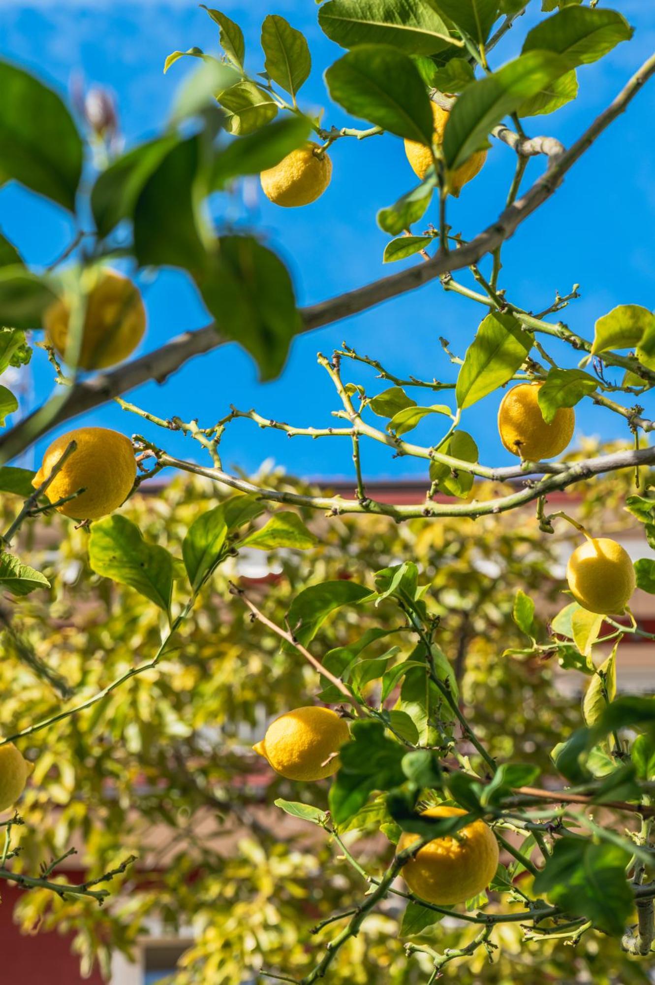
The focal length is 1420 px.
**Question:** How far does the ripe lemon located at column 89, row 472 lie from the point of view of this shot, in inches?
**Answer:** 44.4 in

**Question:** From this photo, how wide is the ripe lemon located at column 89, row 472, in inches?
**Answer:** 2.8 in

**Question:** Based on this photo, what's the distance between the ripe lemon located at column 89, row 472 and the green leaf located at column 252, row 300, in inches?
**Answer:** 19.2 in

